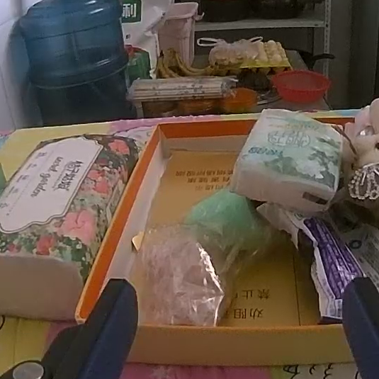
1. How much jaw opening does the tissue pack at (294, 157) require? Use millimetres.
57
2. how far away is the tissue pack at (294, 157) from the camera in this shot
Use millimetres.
236
